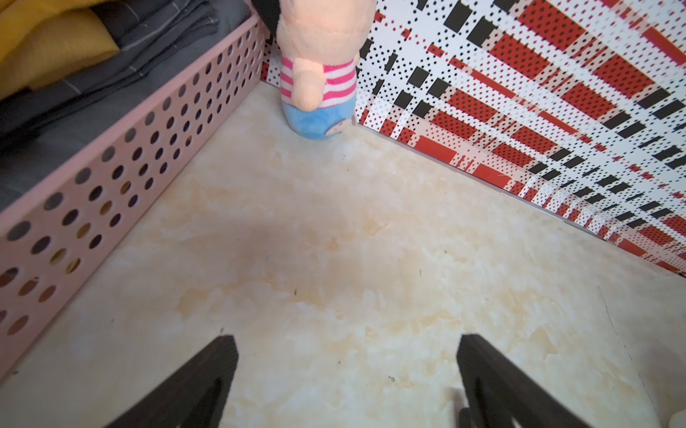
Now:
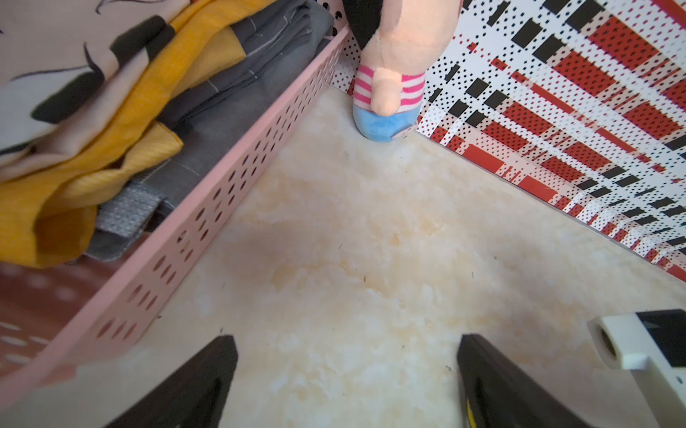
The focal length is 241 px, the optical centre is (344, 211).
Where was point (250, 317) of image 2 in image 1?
[146, 355]
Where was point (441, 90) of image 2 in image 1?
[383, 81]
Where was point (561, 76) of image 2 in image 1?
[497, 60]
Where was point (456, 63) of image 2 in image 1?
[393, 52]
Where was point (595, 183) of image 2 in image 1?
[545, 166]
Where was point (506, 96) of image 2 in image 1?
[448, 84]
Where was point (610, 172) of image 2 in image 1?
[557, 154]
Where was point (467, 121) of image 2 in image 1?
[415, 112]
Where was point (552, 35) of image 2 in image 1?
[483, 18]
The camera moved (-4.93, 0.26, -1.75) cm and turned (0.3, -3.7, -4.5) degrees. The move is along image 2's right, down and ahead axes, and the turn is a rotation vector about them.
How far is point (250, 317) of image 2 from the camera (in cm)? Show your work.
Match in image 1: (146, 355)
Lens distortion: small, but non-square pixels can throw off triangulation
Estimated depth: about 16.7 cm
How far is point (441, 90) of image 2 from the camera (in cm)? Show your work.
Match in image 1: (383, 81)
Lens distortion: small, but non-square pixels can throw off triangulation
Estimated depth: about 33.6 cm
